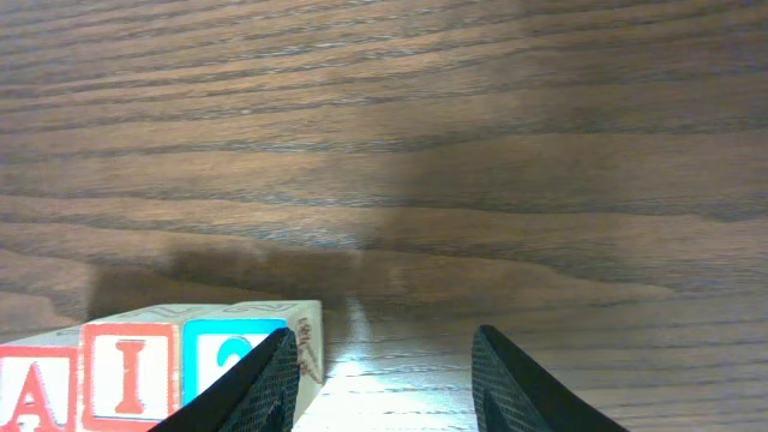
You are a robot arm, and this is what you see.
the block located at column 225, row 331 forward distance from tips along the gripper's axis	0.7 centimetres
left/right shift for the block located at column 225, row 331	4.0 centimetres to the left
